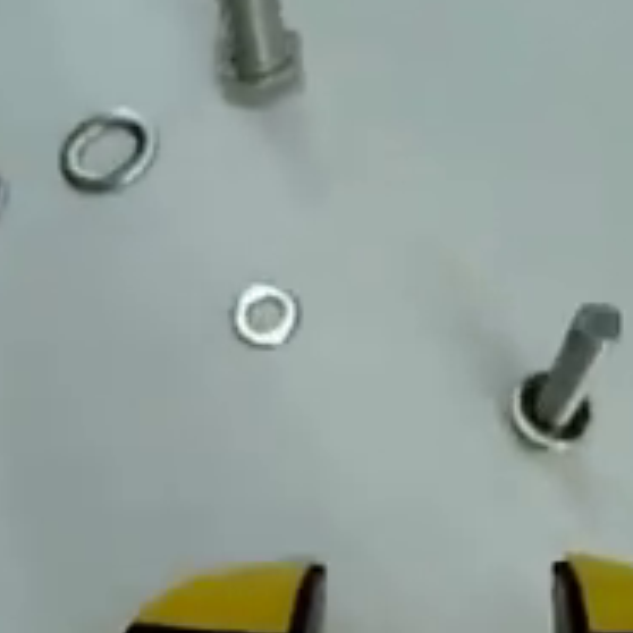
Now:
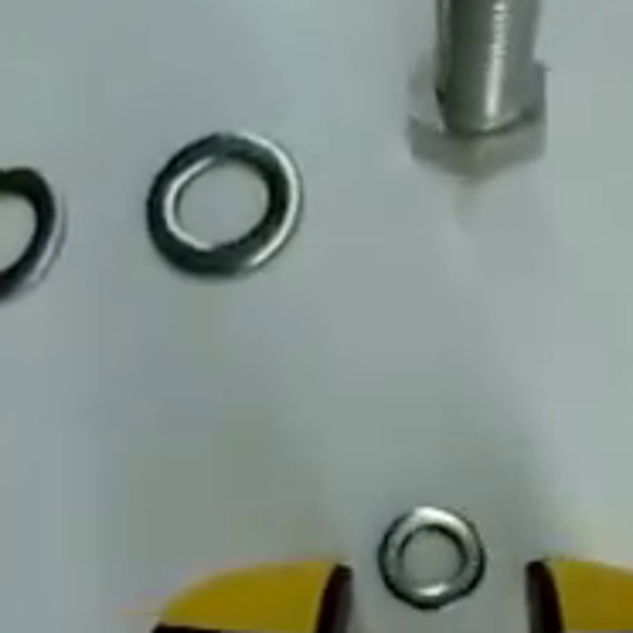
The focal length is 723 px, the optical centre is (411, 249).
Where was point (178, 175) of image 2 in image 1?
[76, 141]
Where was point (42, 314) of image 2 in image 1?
out of view
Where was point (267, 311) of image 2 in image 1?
[147, 218]
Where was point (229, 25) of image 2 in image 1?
[97, 54]
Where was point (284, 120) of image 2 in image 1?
[134, 89]
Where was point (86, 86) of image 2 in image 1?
[6, 107]
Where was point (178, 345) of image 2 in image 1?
[90, 234]
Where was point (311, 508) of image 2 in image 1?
[185, 305]
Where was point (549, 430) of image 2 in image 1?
[329, 232]
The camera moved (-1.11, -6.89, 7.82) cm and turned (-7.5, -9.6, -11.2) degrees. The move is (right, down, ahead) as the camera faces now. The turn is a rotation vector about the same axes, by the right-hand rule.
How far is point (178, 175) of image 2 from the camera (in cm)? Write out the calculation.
In image 1: (76, 141)
Lens distortion: too large to triangulate
Depth ≈ 16.1 cm
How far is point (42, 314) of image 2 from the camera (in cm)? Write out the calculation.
In image 1: out of view, so can't triangulate
Depth ≈ 14.7 cm
